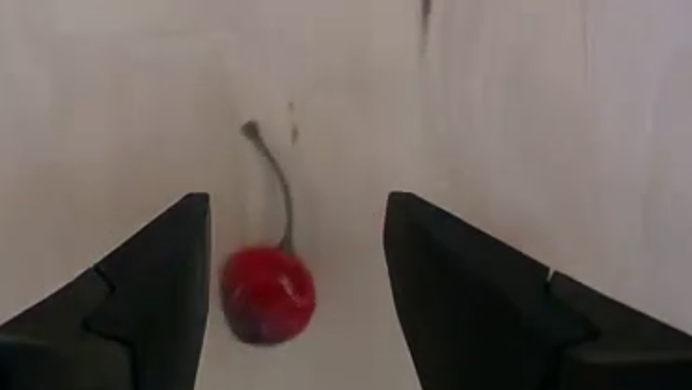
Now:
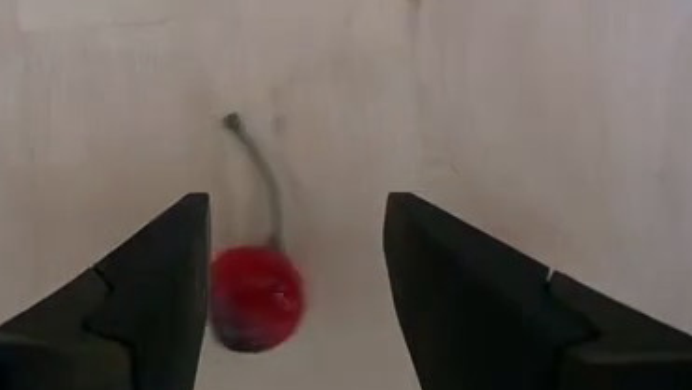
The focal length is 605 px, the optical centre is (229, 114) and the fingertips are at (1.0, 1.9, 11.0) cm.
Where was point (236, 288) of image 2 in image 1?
[250, 285]
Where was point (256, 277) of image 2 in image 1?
[270, 275]
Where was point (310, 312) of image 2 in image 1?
[320, 309]
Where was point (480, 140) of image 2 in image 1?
[481, 155]
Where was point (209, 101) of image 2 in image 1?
[230, 109]
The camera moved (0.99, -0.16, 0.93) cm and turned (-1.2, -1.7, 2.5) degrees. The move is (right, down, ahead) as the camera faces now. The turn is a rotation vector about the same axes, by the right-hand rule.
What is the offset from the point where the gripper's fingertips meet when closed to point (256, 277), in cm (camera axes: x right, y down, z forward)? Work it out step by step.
Match in image 1: (270, 275)
Lens distortion: small
Corrected for the turn = (270, 275) rotated by (1.2, 1.7, -2.5) degrees = (295, 260)
Disparity in x = 295 - 256 = 39 px
Pixels from centre = 295 - 229 = 66 px
Depth = (focal length * move right - pixels from centre * move ahead) / disparity = (605 * 0.99 - 66 * 0.93) / 39 = (598.95 - 61.38) / 39 = 537.57 / 39 = 13.8 cm
Right of the camera = (x - centre x) * depth / focal length = (256 - 229) * 13.8 / 605 = 0.6 cm
Down from the camera = (y - centre y) * depth / focal length = (277 - 114) * 13.8 / 605 = 3.7 cm
From the fingertips = (right, down, depth) - fingertips = (0.6, 3.7, 13.8) - (1.0, 1.9, 11.0) = (-0.4, 1.8, 2.8) cm
Between the fingers? no
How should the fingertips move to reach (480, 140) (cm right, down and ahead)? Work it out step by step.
Match in image 1: (481, 155)
Lens distortion: small
Corrected for the turn = (481, 155) rotated by (1.2, 1.7, -2.5) degrees = (503, 131)
Disparity in x = 503 - 480 = 23 px
Pixels from centre = 503 - 229 = 274 px
Depth = (focal length * move right - pixels from centre * move ahead) / disparity = (605 * 0.99 - 274 * 0.93) / 23 = (598.95 - 254.82) / 23 = 344.13 / 23 = 15.0 cm
Right of the camera = (x - centre x) * depth / focal length = (480 - 229) * 15.0 / 605 = 6.2 cm
Down from the camera = (y - centre y) * depth / focal length = (140 - 114) * 15.0 / 605 = 0.6 cm
From the fingertips = (right, down, depth) - fingertips = (6.2, 0.6, 15.0) - (1.0, 1.9, 11.0) = (5.2, -1.3, 4.0) cm
Between the fingers? no
